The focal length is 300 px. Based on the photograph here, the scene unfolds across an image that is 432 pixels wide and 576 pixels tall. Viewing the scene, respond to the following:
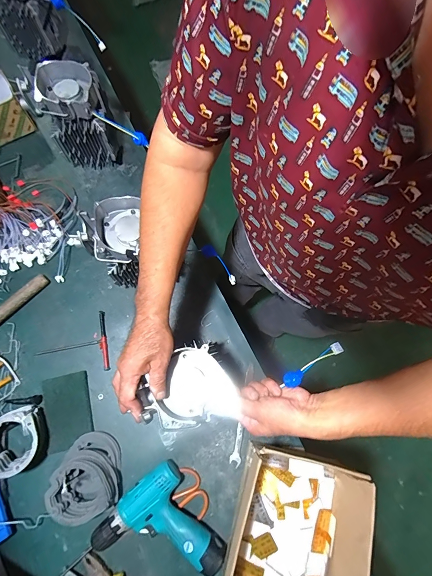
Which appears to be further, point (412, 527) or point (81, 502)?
point (412, 527)

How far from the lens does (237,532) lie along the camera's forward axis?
0.48 metres

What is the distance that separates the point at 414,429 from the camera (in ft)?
1.17

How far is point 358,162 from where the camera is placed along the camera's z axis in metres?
0.20

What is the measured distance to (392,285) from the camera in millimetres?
279

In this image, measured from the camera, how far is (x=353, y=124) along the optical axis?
0.18 m

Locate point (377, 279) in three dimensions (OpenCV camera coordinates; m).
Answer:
(0.159, -0.008, 0.297)

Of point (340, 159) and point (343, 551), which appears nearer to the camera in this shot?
point (340, 159)

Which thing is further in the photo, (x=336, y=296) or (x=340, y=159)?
(x=336, y=296)

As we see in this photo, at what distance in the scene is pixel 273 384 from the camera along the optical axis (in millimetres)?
474

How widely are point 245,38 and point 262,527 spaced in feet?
2.36

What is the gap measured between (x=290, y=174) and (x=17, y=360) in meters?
0.68

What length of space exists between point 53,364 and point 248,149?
604mm

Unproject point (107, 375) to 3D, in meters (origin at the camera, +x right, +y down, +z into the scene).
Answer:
(-0.234, 0.189, 0.653)

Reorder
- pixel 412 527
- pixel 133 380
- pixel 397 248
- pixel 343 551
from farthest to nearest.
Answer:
pixel 412 527, pixel 343 551, pixel 133 380, pixel 397 248

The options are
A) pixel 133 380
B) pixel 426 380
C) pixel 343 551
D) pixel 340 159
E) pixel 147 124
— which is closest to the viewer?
pixel 340 159

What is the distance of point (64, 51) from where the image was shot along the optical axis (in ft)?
2.88

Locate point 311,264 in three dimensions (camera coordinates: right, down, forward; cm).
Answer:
(10.9, -2.7, 34.2)

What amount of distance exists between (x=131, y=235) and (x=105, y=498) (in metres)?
0.47

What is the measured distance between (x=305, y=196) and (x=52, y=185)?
28.64 inches

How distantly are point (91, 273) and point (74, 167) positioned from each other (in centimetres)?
29.3

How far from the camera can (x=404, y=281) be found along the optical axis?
257 millimetres

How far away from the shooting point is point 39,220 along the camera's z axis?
698 millimetres
